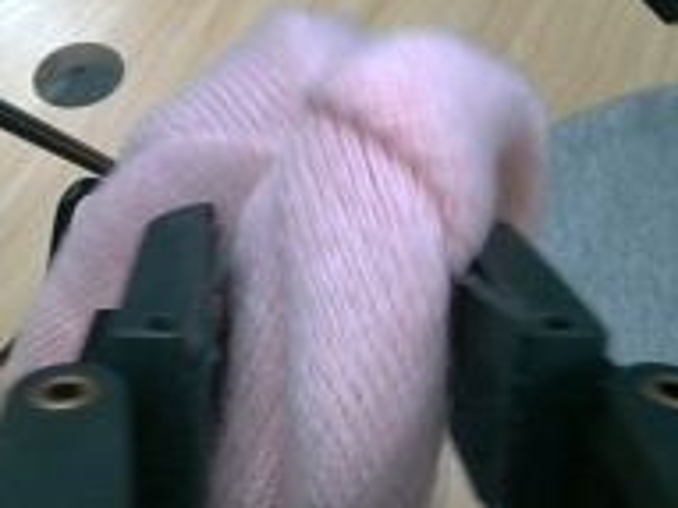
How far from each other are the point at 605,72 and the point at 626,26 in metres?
0.040

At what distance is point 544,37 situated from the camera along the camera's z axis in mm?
427

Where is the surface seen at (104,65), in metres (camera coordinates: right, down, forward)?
(-0.128, -0.103, 0.404)

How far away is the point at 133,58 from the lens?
40.7 cm

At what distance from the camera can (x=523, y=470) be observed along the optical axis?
0.080 meters

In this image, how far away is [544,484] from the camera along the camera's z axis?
3.19 inches

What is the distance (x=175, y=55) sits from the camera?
0.409m

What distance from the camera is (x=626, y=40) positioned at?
1.404 ft

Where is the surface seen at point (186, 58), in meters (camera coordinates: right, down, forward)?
(-0.084, -0.106, 0.408)

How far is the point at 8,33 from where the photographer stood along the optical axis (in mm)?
413

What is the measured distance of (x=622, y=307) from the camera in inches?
13.18

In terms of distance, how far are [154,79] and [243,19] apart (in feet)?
0.214

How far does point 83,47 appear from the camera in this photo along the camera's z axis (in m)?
0.411

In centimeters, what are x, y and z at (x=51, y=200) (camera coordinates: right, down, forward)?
(-13.8, -2.5, 35.4)
